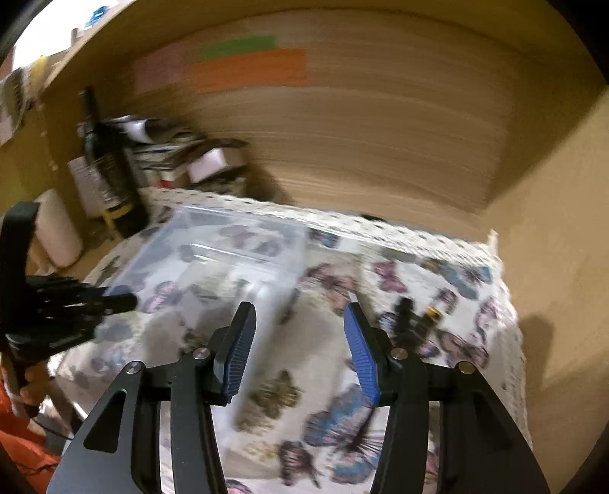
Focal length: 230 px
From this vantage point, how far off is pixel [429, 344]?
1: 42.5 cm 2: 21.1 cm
2
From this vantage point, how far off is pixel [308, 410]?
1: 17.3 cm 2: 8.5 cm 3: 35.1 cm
1
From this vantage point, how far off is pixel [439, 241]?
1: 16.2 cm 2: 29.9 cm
2
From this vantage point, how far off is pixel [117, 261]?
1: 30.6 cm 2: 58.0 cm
1
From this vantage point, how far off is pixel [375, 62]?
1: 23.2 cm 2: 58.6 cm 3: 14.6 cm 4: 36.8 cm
1
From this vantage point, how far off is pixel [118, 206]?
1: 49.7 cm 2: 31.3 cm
2
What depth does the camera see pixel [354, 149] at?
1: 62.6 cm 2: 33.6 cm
2
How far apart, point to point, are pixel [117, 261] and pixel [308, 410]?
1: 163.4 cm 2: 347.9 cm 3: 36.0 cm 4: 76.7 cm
3
